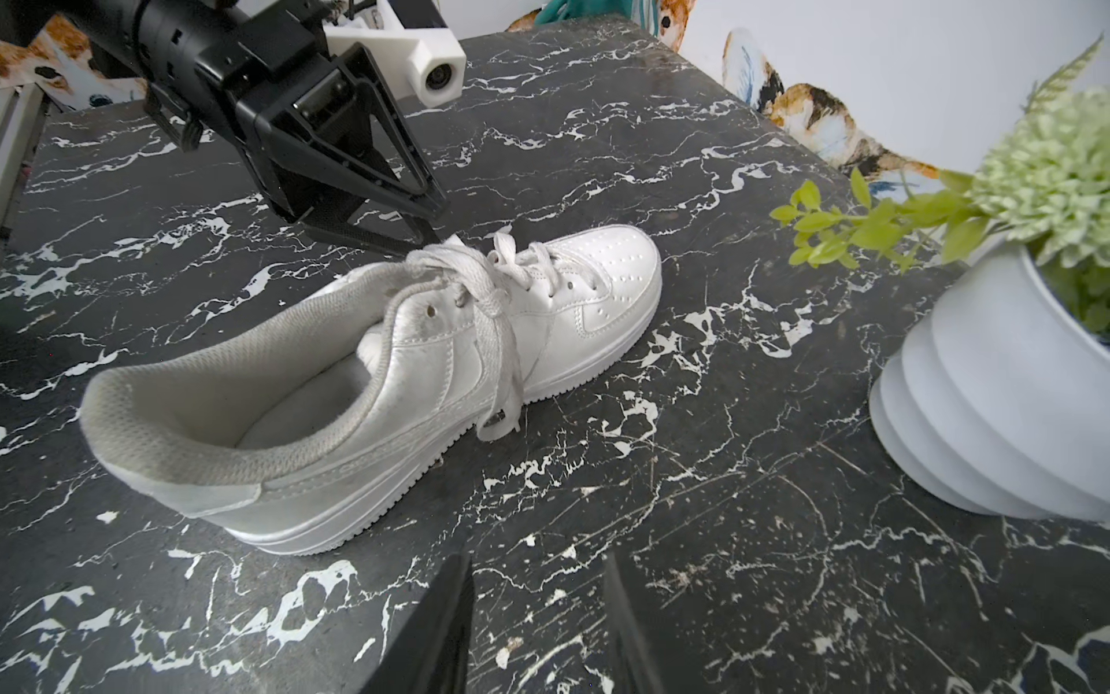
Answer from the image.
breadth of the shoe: 0.10 meters
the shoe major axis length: 0.25 meters
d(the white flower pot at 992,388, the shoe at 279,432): 0.32 meters
